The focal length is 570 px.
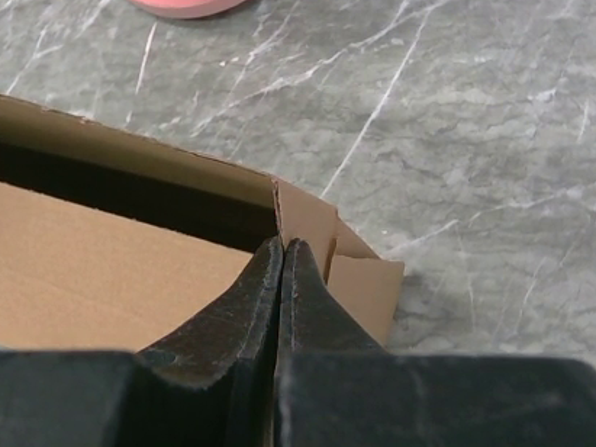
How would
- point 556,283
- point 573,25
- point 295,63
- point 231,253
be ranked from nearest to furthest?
point 231,253 → point 556,283 → point 573,25 → point 295,63

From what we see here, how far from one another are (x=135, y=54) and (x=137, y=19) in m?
0.03

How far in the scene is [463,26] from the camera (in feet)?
1.26

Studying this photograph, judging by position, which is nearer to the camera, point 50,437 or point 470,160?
point 50,437

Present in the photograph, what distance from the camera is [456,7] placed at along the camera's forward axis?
0.39 m

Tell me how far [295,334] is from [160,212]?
0.721 ft

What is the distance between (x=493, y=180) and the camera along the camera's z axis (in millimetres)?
359

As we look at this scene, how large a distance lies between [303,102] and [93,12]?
0.21 metres

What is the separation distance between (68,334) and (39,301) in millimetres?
17

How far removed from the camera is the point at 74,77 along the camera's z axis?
46.7 centimetres

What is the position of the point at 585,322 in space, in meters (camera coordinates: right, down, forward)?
(0.166, 0.057, 0.330)

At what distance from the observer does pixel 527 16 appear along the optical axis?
37.3cm

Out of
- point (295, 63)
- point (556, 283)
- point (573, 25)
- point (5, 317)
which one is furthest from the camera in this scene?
point (295, 63)

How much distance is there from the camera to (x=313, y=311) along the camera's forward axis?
9.7 centimetres

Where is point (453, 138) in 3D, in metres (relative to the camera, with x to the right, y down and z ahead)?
(0.102, -0.056, 0.371)

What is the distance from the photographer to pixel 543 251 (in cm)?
34.3

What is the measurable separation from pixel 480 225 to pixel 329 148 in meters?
0.11

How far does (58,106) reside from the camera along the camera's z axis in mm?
465

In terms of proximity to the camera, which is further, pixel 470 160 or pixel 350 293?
pixel 470 160

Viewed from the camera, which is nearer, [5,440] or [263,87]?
[5,440]

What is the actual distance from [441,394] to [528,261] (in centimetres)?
33.8

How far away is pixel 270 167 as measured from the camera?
1.323 feet

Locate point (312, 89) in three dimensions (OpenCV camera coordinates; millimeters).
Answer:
(10, -97, 406)
